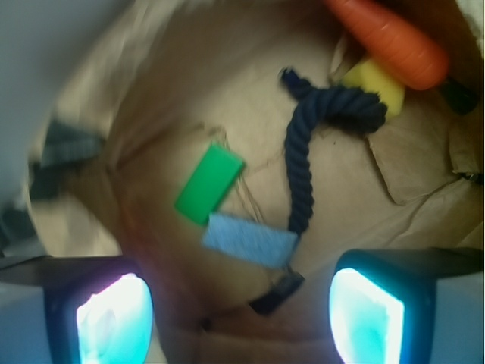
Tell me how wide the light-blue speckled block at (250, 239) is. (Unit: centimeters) 2.7
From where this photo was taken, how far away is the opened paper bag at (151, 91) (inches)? 7.0
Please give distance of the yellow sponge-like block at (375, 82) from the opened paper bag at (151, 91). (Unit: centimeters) 15.3
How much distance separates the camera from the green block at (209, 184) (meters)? 0.190
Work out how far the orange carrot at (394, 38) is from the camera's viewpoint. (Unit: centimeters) 13.3
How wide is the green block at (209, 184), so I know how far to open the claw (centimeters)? 3.1
